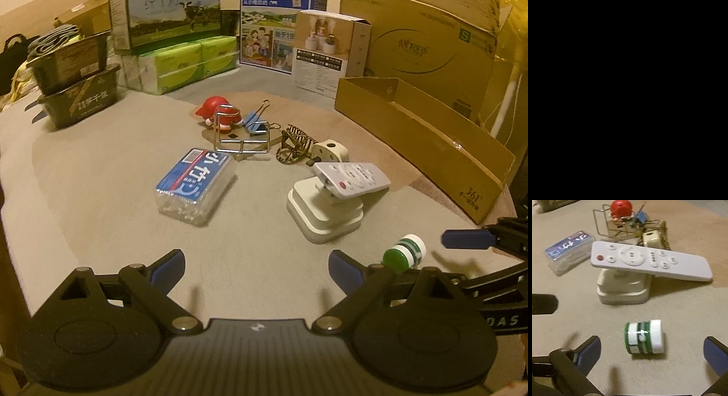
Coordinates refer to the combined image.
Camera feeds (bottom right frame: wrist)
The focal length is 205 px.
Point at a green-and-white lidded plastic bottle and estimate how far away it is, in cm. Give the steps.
Pixel: (644, 338)
Edge pixels: (624, 340), (664, 336)
Apparent size = √((664 - 624)² + (340 - 336)²) = 40 px
True size ≈ 3.5 cm
Distance = focal length × true size / apparent size = 205 × 3.5 / 40 = 17.9 cm
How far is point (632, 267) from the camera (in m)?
0.213
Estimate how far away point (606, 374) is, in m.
0.178
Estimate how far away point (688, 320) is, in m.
0.212
